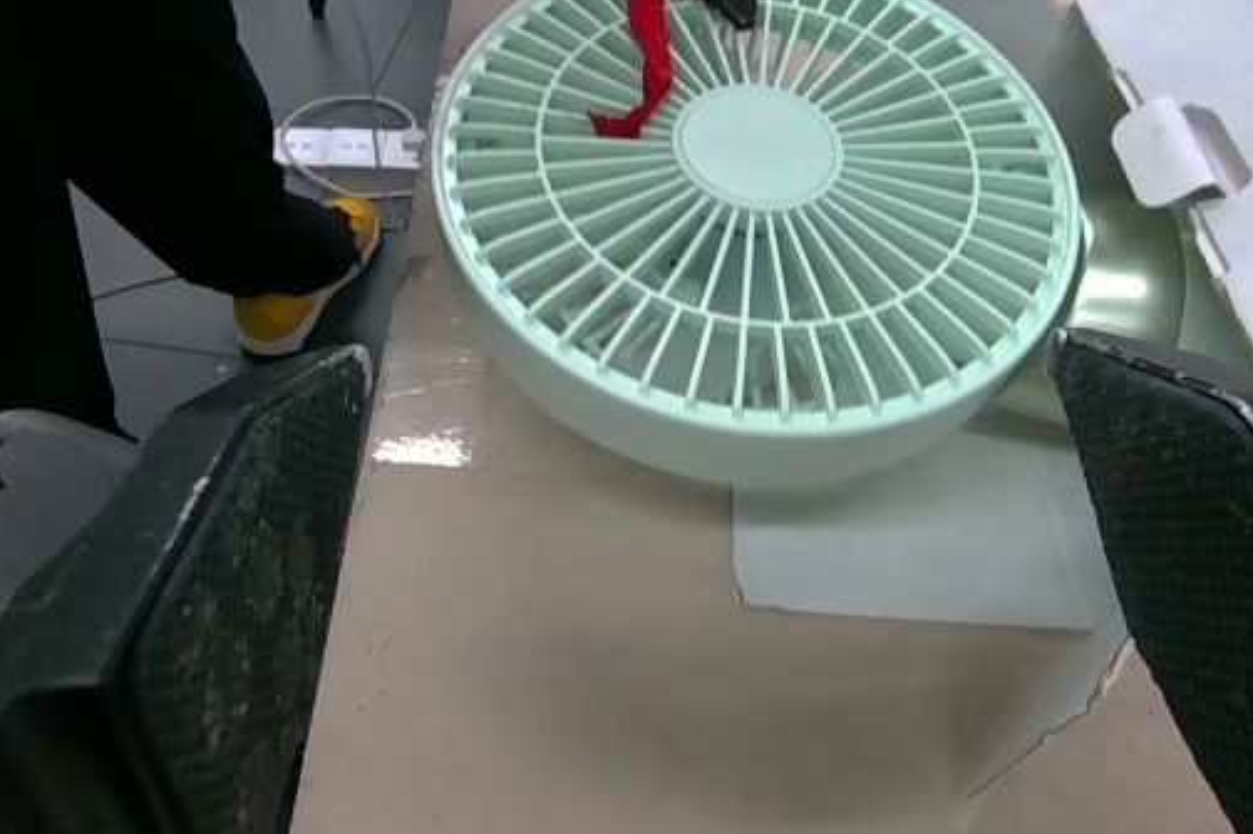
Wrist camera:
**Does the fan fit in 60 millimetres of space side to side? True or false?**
false

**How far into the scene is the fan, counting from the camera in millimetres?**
From the viewpoint of this photo, the fan is 214 millimetres away.

